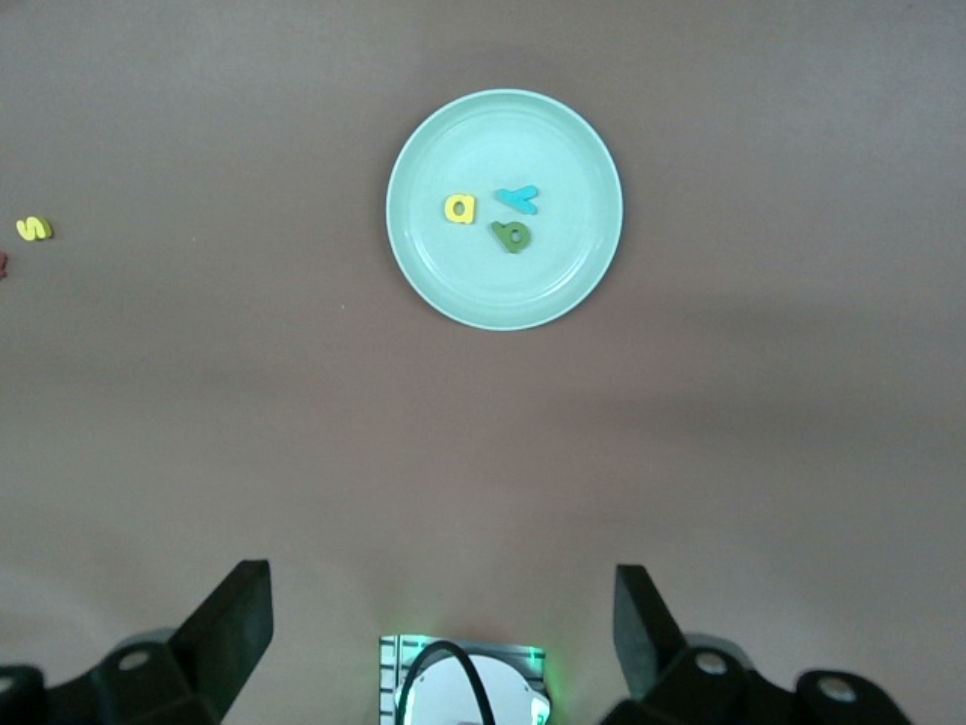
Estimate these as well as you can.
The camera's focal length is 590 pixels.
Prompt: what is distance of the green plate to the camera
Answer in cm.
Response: Approximately 52.7 cm.

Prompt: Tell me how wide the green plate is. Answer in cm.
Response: Maybe 20.0 cm.

